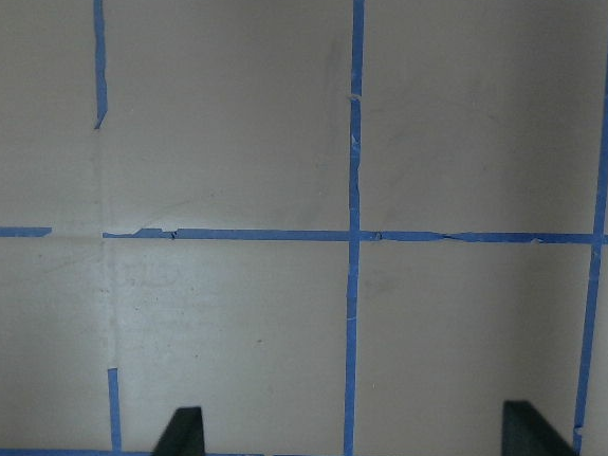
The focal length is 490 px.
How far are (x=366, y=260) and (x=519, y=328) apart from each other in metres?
0.17

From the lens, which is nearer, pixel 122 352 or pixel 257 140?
pixel 257 140

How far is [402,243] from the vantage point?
1.579ft

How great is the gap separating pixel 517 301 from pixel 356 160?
21.4 cm

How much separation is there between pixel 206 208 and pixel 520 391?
1.215 feet

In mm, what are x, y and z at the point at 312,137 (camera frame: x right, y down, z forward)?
(8, -88, 472)

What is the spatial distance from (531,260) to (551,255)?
20mm

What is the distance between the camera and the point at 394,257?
1.585 ft

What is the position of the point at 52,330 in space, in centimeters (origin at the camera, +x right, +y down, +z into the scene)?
(-25.9, 10.6, 50.8)

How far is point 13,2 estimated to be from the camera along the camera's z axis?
0.47 metres

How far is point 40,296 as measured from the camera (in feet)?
1.65

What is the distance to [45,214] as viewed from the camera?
1.617ft

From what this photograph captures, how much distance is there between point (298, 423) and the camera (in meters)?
0.51

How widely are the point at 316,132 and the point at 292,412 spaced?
0.942ft

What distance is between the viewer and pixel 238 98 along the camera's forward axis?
471 millimetres

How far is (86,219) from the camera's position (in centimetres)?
49.2

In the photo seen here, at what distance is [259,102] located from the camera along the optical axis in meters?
0.47

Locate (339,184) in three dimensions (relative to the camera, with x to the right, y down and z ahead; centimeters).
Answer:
(3.5, -4.2, 47.7)

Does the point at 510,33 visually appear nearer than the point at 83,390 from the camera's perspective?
Yes

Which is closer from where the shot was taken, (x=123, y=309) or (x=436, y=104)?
(x=436, y=104)

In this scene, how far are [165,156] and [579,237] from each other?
0.41m
